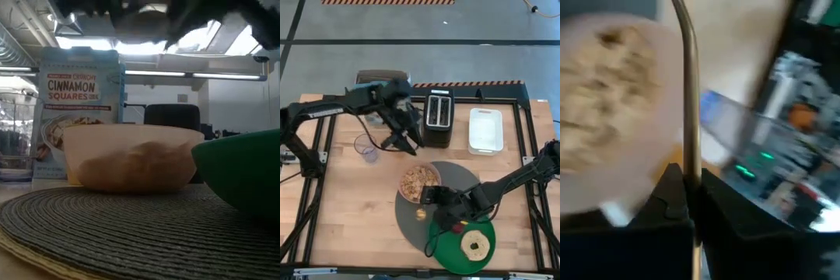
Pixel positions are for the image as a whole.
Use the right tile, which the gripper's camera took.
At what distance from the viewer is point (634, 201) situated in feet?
1.43

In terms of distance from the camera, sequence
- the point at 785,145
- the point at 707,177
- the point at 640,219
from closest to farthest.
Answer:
1. the point at 640,219
2. the point at 707,177
3. the point at 785,145

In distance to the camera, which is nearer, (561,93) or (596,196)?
(561,93)

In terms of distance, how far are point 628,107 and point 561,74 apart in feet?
0.20

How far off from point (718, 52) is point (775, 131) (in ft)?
0.45

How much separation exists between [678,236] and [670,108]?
0.23 meters

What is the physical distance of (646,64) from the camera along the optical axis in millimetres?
208

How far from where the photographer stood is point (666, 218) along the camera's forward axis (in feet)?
0.20

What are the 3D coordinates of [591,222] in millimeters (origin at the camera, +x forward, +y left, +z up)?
(316, 142, -109)

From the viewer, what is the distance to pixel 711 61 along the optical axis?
1.204 feet

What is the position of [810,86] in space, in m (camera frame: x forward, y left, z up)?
(0.512, -0.210, 0.104)

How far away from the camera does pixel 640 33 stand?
6.88 inches

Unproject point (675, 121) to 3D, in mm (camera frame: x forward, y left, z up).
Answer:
(267, 27, 19)

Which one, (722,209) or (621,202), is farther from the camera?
(621,202)

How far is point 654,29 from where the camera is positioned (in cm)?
17.7

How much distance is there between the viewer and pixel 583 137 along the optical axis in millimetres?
174

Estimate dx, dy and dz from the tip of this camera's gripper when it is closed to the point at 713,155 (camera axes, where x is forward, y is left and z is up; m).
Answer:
(0.501, -0.033, -0.019)

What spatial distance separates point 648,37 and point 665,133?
110mm

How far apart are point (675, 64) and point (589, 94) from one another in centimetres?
9.2

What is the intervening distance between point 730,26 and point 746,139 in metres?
0.16

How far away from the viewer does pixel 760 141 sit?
1.156ft

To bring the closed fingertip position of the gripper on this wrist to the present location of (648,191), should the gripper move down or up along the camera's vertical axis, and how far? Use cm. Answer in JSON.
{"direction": "down", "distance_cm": 7.7}

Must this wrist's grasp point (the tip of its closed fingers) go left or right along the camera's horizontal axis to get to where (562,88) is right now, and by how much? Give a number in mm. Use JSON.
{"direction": "left", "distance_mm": 77}

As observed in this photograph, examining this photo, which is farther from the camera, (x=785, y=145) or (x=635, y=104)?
(x=785, y=145)

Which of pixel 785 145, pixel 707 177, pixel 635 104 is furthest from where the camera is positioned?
pixel 785 145

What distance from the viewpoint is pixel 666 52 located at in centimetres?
21.1

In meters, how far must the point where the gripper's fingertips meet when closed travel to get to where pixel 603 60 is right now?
0.11
